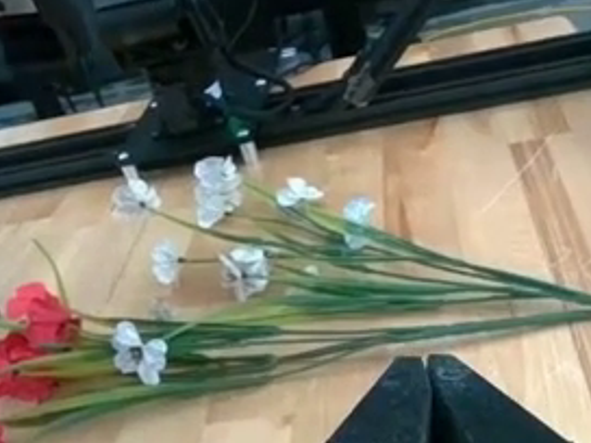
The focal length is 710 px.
Prompt: What distance is there between the spot at pixel column 463, row 150 and the spot at pixel column 533, row 259?
a. 0.034 meters
b. 0.311 meters
c. 0.149 meters
d. 0.072 meters
Response: c

Prompt: The spot at pixel column 533, row 259 and the spot at pixel column 400, row 38: which of them is farther from the lens?
a. the spot at pixel column 400, row 38
b. the spot at pixel column 533, row 259
Response: a

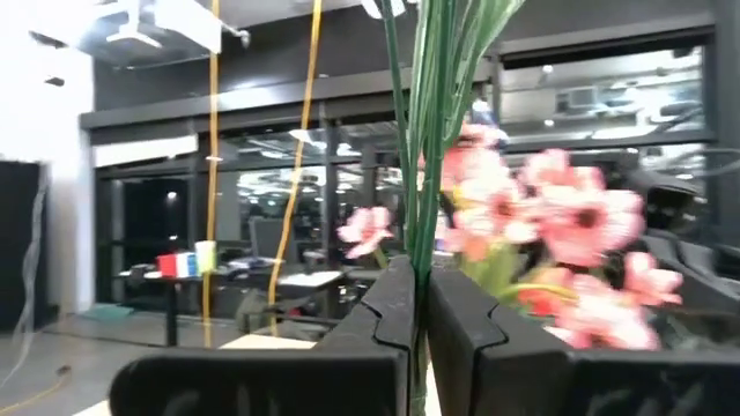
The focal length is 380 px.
Prompt: What distance is there between the spot at pixel column 322, row 259 and the spot at pixel column 88, row 259?
a. 11.702 meters
b. 2.478 meters
c. 25.432 meters
d. 5.385 meters
Response: b

Prompt: The spot at pixel column 88, row 259 and the spot at pixel column 670, row 79: which of them is farther from the lens?
a. the spot at pixel column 670, row 79
b. the spot at pixel column 88, row 259
Response: b

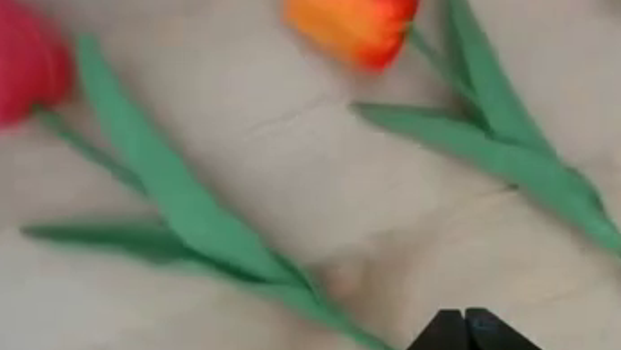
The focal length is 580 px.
Prompt: What distance is there between the spot at pixel column 381, row 17 and the spot at pixel column 56, row 85?
a. 0.107 meters
b. 0.053 meters
c. 0.219 meters
Response: a

Prompt: The spot at pixel column 548, row 0 and the spot at pixel column 381, row 17: which of them is farther from the lens?
a. the spot at pixel column 381, row 17
b. the spot at pixel column 548, row 0
Response: b

